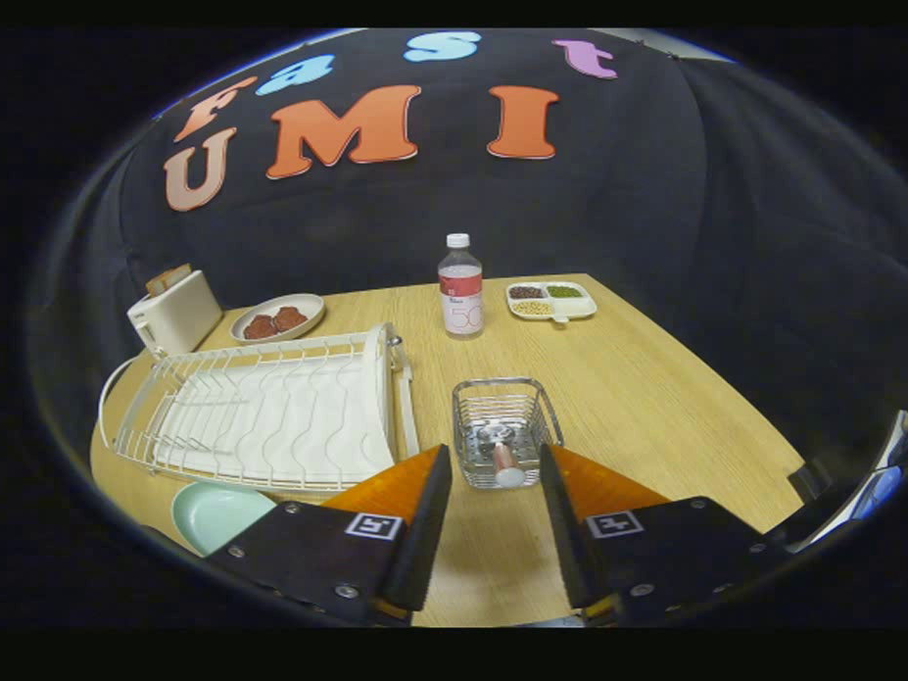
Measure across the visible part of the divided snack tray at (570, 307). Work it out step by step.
Actual size: about 15.8 cm
Opposite edges: (507, 300), (594, 300)
Size in pixels = 594 - 507 = 87 px
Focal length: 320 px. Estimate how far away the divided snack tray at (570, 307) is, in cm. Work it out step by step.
Distance = focal length * actual size / size in pixels = 320 * 15.8 / 87 = 58.1 cm
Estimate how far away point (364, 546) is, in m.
0.062
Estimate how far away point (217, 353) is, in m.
0.334
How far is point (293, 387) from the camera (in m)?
0.379
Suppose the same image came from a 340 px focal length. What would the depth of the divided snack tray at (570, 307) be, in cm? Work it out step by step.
Distance = focal length * actual size / size in pixels = 340 * 15.8 / 87 = 61.7 cm
